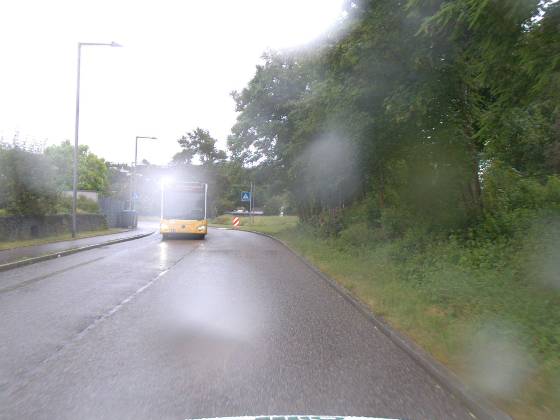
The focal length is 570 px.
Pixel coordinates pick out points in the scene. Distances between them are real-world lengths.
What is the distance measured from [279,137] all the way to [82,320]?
1091 inches

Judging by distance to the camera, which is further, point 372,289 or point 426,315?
point 372,289

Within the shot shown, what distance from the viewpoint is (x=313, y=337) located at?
6963 millimetres

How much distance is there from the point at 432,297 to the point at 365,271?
11.3 ft

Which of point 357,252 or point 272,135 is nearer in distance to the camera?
point 357,252

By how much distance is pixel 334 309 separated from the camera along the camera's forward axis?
887 cm

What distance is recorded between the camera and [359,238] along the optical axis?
18723mm

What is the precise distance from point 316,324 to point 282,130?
31.0m

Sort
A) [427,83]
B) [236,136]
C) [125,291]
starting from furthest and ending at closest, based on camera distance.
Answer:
[236,136], [427,83], [125,291]

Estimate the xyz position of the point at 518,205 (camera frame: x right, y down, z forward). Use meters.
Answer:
(6.26, -0.11, 14.93)

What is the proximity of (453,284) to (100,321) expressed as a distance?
488cm

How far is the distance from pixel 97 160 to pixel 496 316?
4433 cm

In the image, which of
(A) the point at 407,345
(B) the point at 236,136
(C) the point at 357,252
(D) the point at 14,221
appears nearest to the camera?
(A) the point at 407,345

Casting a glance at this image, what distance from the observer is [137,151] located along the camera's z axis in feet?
175

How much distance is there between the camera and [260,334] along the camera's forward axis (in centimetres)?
710

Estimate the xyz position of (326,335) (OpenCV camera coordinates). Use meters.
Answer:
(0.57, 1.47, 6.98)

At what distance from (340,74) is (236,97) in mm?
19244

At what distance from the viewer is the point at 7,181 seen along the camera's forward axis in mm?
20807

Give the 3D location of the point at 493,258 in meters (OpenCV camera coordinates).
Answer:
(3.97, 0.86, 10.57)

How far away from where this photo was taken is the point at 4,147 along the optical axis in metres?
21.5

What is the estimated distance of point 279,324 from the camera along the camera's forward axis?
7622 millimetres

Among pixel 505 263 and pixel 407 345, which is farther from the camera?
pixel 505 263

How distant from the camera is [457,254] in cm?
1171
